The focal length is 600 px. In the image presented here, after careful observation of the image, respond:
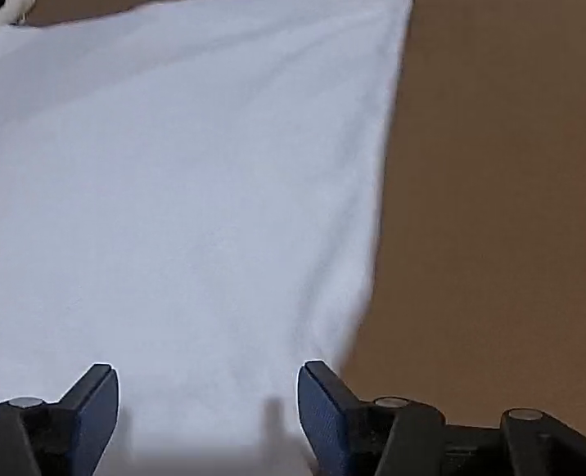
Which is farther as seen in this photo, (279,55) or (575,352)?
(279,55)

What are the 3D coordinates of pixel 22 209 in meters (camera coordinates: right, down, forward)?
(-0.174, -0.019, 0.372)

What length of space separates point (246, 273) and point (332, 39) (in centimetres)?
22.9

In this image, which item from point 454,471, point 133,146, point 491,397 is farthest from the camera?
point 133,146

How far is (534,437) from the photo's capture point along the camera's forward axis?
0.287ft

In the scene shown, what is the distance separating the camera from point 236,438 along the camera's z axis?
0.226 m

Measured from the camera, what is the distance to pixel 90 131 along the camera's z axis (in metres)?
0.424

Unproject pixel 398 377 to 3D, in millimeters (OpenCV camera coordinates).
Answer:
(42, 54, 234)

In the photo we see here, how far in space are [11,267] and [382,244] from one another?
8.22 inches

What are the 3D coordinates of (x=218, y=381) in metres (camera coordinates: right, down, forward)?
(-0.030, 0.059, 0.247)

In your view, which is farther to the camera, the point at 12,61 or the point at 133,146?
the point at 12,61

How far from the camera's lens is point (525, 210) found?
0.284m

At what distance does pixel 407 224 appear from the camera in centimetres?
29.4

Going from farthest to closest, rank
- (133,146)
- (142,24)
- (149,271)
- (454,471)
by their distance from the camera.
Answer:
1. (142,24)
2. (133,146)
3. (149,271)
4. (454,471)

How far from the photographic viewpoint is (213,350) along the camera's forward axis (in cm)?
26.0

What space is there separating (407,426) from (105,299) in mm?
232

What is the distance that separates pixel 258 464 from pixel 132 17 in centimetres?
47.4

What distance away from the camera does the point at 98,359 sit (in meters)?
0.268

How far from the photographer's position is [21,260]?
33.4cm

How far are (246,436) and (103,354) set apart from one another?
0.279ft

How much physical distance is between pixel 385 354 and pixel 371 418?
14.3cm

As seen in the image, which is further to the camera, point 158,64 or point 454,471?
point 158,64

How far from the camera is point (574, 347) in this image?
22.5cm
